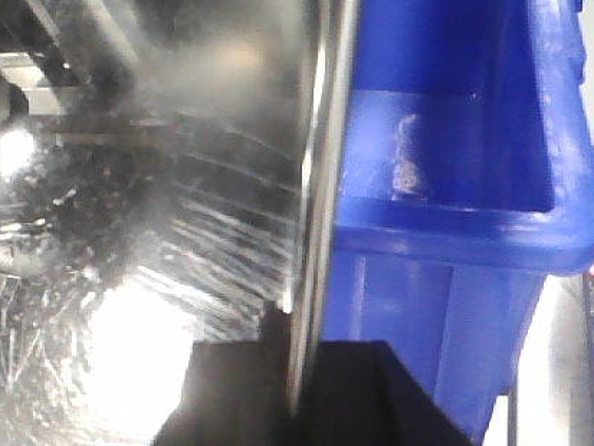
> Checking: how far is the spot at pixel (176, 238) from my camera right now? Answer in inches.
7.0
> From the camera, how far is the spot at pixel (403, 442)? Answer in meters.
0.090
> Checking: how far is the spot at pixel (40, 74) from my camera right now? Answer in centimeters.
20.0
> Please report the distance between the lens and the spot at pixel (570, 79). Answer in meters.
0.309
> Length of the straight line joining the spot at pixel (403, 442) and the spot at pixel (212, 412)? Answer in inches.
1.1
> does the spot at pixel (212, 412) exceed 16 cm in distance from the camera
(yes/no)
no
